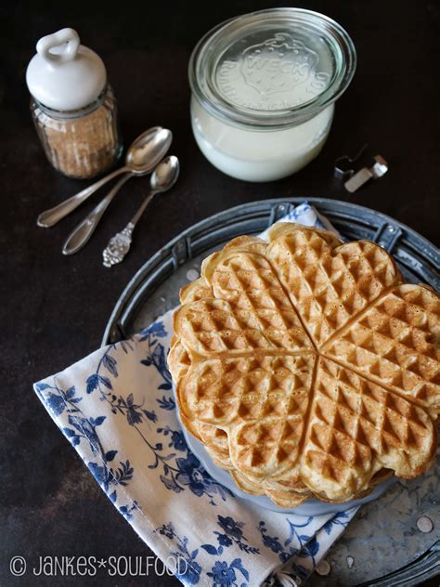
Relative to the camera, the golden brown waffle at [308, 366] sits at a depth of 26 inches.
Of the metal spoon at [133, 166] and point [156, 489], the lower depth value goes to point [156, 489].
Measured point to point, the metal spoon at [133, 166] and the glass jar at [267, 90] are 5 inches apart.
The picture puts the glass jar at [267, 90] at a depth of 30 inches.
